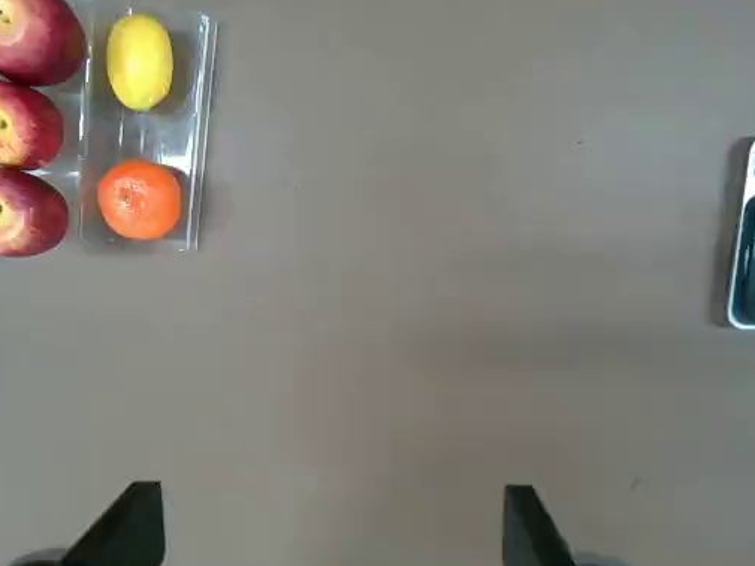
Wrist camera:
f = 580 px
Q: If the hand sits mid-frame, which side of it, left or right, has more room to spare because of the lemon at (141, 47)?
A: right
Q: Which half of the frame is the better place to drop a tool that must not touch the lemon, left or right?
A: right
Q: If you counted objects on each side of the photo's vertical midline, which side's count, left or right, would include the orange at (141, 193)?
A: left
